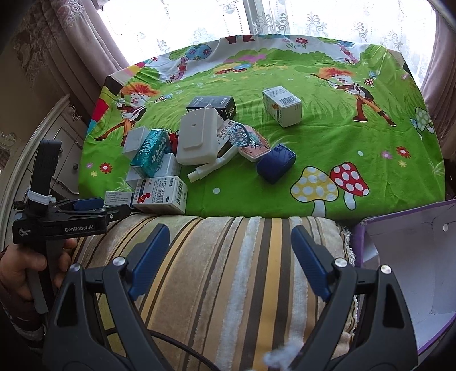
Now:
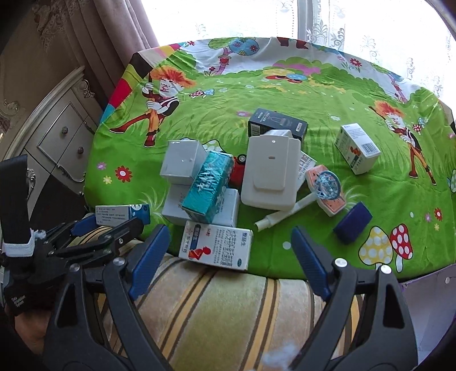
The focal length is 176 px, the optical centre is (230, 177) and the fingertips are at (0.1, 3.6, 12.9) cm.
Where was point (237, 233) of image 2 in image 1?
[167, 179]
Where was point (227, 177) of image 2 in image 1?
[161, 144]
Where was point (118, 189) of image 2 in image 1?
[102, 179]
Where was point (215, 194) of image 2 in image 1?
[150, 154]
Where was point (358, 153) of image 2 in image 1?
[277, 108]
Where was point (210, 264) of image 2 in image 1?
[150, 205]
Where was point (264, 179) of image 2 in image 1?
[188, 141]
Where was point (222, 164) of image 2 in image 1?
[157, 135]
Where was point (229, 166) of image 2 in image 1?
[162, 136]
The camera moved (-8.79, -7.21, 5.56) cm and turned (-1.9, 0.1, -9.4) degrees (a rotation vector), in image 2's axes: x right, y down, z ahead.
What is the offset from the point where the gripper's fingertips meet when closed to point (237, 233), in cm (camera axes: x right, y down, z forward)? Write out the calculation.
Same point in image 1: (167, 179)
Lens distortion: small
Without the rotation = (167, 179) rotated by (1.9, -0.1, 9.4) degrees = (168, 163)
Disparity in y = 163 - 233 = -70 px
Pixels from centre = 163 - 177 = -14 px
Depth = (focal length * move down - pixels from centre * move ahead) / disparity = (176 * (-7.21) - (-14) * 5.56) / (-70) = (-1268.96 - (-77.84)) / (-70) = -1191.12 / (-70) = 17.0 cm
Right of the camera ~ 0.7 cm
Down from the camera ~ 5.6 cm
From the fingertips = (right, down, depth) - fingertips = (0.7, 5.6, 17.0) - (0.1, 3.6, 12.9) = (0.6, 2.0, 4.1) cm
If I closed now, would that point be between the fingertips? no
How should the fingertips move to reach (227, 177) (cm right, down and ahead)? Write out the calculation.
Same point in image 1: (161, 144)
Lens distortion: too large to triangulate
Estimated depth ~ 18.1 cm
Right of the camera = (x - centre x) * depth / focal length = (227 - 230) * 18.1 / 176 = -0.3 cm
Down from the camera = (y - centre y) * depth / focal length = (177 - 177) * 18.1 / 176 = 0.0 cm
From the fingertips = (right, down, depth) - fingertips = (-0.3, 0.0, 18.1) - (0.1, 3.6, 12.9) = (-0.4, -3.6, 5.2) cm
If I closed now, would that point be between the fingertips? no
